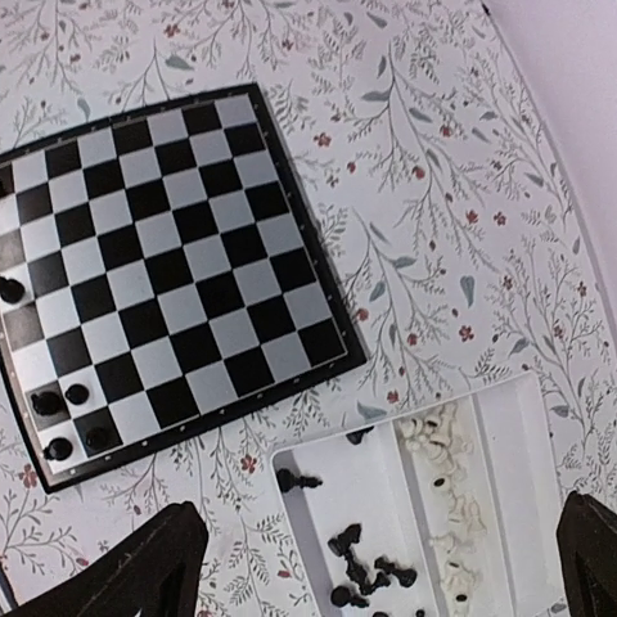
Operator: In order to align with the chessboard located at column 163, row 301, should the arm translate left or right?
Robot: left
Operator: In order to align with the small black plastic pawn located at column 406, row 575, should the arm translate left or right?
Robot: right
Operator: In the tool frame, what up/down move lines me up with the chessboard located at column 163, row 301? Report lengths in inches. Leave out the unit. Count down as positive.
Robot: 1.6
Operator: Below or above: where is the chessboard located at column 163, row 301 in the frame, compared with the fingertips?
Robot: above
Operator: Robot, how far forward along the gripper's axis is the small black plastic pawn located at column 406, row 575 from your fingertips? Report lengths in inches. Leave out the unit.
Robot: 5.6
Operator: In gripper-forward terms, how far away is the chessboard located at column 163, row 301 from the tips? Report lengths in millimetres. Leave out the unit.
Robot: 216
